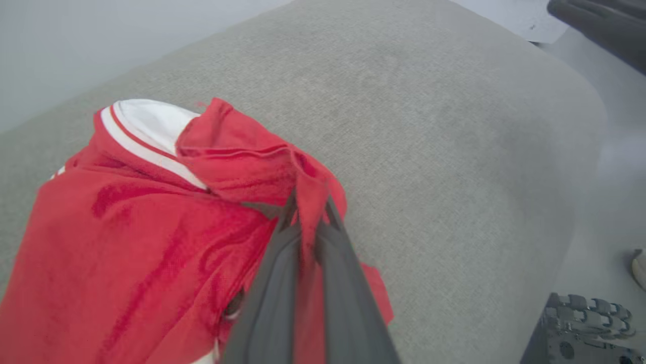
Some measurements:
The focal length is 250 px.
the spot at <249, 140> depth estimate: 0.182 m.
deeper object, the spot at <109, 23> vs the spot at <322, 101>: The spot at <109, 23>.
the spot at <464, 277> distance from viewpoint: 0.200 m.
